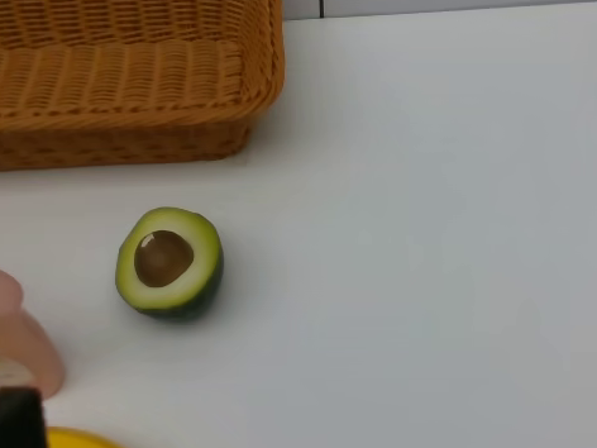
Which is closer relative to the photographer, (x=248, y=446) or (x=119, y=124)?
(x=248, y=446)

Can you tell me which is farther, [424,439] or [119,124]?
[119,124]

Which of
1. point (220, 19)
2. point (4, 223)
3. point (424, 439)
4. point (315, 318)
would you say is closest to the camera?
point (424, 439)

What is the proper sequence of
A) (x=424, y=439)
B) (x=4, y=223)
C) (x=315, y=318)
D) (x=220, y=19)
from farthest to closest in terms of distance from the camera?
(x=220, y=19)
(x=4, y=223)
(x=315, y=318)
(x=424, y=439)

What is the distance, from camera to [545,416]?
405 mm

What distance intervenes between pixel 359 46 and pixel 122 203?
10.10 inches

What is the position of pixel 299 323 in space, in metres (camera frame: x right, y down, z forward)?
(0.000, 0.060, 0.457)

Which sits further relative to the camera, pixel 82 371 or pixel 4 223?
pixel 4 223

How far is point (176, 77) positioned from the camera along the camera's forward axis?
0.61 meters

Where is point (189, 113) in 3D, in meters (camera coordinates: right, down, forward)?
(-0.070, -0.071, 0.491)

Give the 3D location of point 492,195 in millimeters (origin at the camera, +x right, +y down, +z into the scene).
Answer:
(134, -20, 524)

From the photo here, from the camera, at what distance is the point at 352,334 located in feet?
1.47

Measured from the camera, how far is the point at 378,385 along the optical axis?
1.391ft

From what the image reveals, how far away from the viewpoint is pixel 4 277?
15.15 inches

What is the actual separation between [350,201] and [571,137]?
0.18m

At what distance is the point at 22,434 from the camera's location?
111 millimetres

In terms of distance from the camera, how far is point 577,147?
1.820 feet

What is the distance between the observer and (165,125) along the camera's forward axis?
1.620 feet

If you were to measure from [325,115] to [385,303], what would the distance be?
0.19 m

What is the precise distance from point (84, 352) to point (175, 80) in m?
0.25

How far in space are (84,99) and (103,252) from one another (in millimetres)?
152

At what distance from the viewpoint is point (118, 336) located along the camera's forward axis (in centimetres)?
45.8

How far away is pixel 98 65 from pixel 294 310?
0.29 meters
